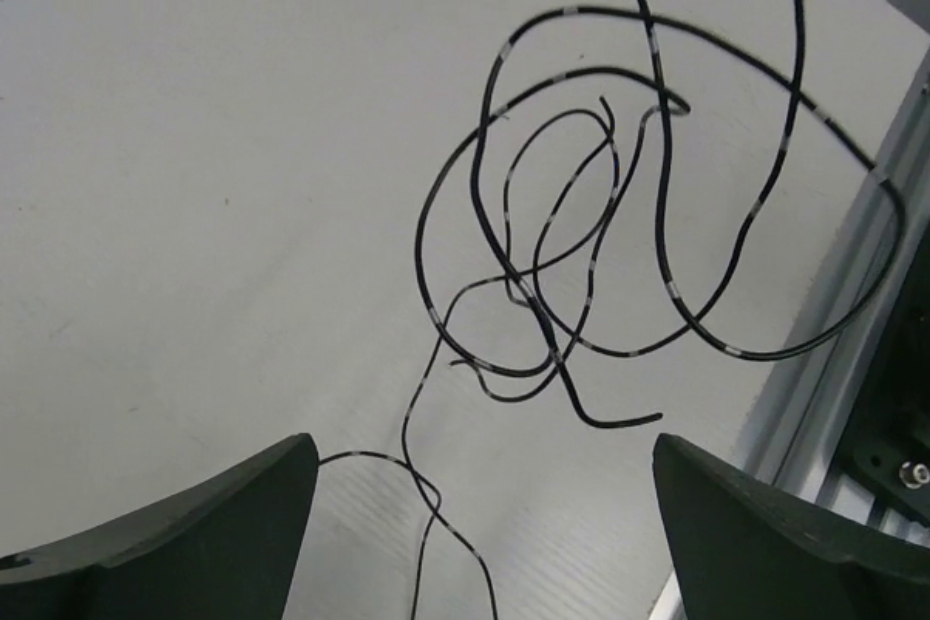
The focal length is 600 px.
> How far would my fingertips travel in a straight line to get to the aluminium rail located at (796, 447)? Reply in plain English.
approx 22.4 centimeters
